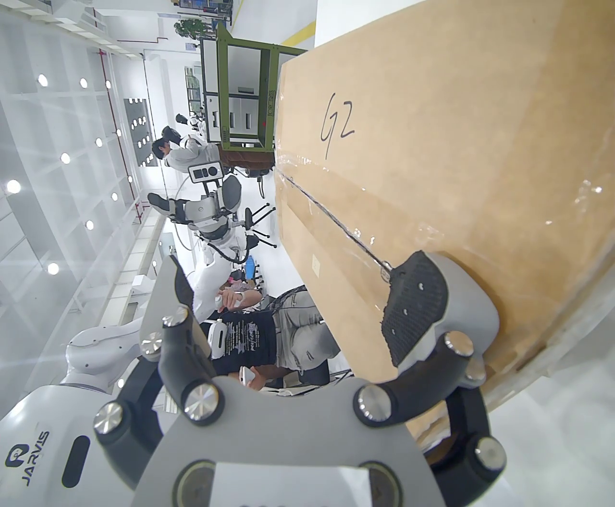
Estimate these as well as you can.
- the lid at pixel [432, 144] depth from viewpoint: 9.4 centimeters
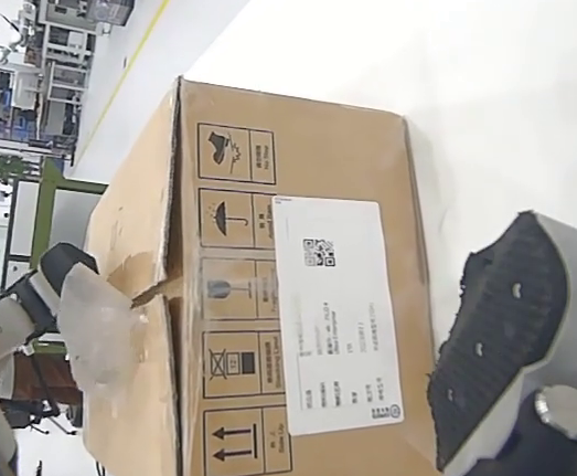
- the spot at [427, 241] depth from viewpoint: 34.3 centimeters
